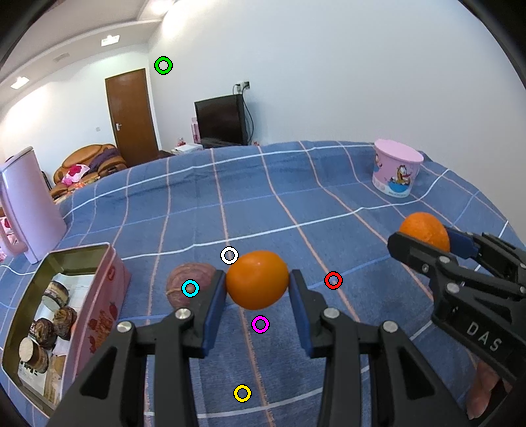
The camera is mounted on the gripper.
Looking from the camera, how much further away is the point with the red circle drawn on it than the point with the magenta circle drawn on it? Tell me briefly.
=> Looks like 2.7 centimetres.
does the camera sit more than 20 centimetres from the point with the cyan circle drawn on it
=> No.
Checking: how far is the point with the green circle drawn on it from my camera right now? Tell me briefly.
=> 221.8 centimetres or so.
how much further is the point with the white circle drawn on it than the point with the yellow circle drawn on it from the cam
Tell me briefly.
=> by 11.5 centimetres
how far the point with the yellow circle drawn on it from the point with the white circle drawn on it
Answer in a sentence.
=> I get 14.3 centimetres.
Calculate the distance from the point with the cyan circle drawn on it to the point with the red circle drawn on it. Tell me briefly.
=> Roughly 12.8 centimetres in a straight line.
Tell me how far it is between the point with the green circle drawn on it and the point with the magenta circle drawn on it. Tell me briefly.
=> Best guess: 371.3 centimetres.
